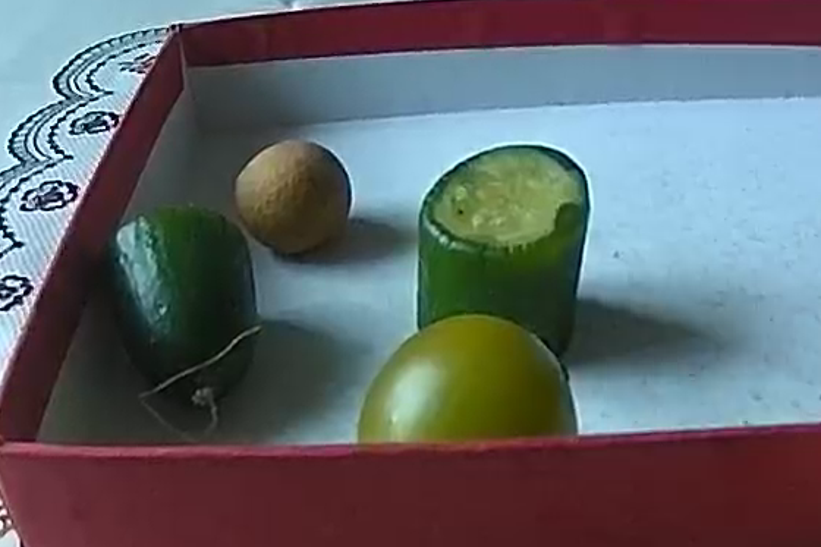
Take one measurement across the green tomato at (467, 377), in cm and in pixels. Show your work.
True size ≈ 2.9 cm
Edge pixels: (375, 378), (564, 376)
Size in pixels = √((564 - 375)² + (378 - 376)²) = 189 px
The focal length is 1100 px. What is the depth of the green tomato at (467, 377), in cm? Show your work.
Distance = focal length × true size / size in pixels = 1100 × 2.9 / 189 = 16.9 cm
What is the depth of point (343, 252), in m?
0.254
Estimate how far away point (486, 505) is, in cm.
15.8
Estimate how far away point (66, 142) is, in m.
0.326
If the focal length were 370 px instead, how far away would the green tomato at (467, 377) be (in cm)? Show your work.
Distance = focal length × true size / size in pixels = 370 × 2.9 / 189 = 5.7 cm
